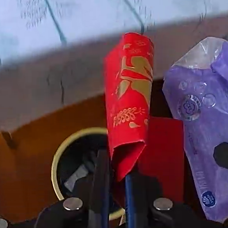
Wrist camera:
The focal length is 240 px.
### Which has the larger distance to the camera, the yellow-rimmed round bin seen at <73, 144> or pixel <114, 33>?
The yellow-rimmed round bin seen at <73, 144>

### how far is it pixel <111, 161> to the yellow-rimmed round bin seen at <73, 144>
0.548 metres

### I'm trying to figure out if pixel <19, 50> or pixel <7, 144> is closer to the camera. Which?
Pixel <19, 50>

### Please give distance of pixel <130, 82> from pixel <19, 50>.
0.126 metres

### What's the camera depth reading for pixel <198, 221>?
0.073 metres

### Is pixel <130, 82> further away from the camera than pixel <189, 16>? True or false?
False

